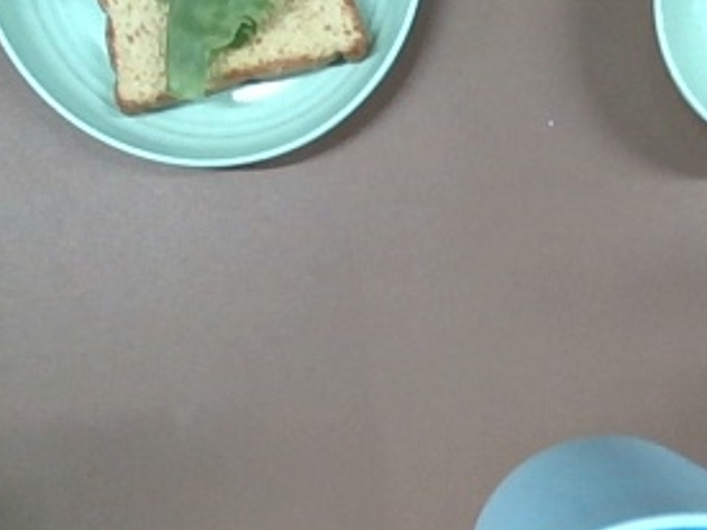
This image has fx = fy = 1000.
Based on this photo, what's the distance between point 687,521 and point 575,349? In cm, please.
Somewhere around 35.7 centimetres.

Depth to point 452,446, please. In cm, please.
48.5 centimetres from the camera.

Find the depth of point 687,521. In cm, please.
Depth: 12.5 centimetres.

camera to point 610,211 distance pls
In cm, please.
Its depth is about 47.1 centimetres.

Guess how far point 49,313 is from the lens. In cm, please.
I'd say 50.6 centimetres.

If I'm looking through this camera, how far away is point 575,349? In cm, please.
Close to 47.6 centimetres.

